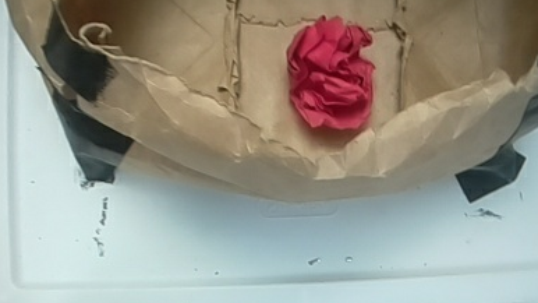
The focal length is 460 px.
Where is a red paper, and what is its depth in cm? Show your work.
Pixel: (329, 73)
Edges: (330, 18), (330, 130)
Apparent span = 130 - 18 = 112 px
Physical span ≈ 6.0 cm
Distance from the camera = focal length * physical span / apparent span = 460 * 6.0 / 112 = 24.6 cm
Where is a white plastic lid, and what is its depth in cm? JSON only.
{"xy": [300, 253], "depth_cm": 28.4}
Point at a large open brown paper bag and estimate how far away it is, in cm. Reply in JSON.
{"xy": [176, 120], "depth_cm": 16.9}
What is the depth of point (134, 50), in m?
0.290
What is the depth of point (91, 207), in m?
0.287
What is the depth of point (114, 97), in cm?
17.2
